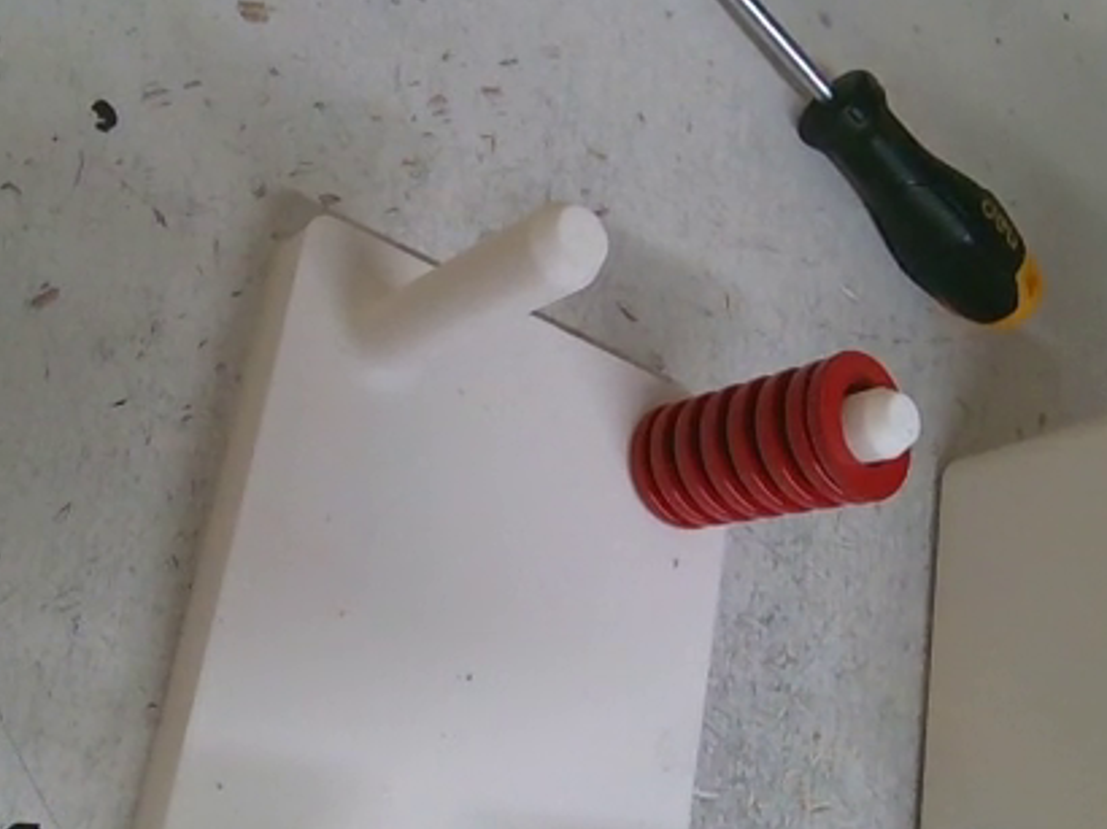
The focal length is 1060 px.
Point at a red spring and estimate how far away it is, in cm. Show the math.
Pixel: (757, 444)
Edges: (752, 381), (779, 516)
Apparent span = √((779 − 752)² + (516 − 381)²) = 138 px
True span ≈ 2.8 cm
Distance from the camera = focal length × true span ÷ apparent span = 1060 × 2.8 ÷ 138 = 21.5 cm
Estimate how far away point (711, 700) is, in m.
0.265
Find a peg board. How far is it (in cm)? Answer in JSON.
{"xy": [427, 676], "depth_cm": 20.1}
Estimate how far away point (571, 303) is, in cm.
25.2
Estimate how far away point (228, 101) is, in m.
0.207
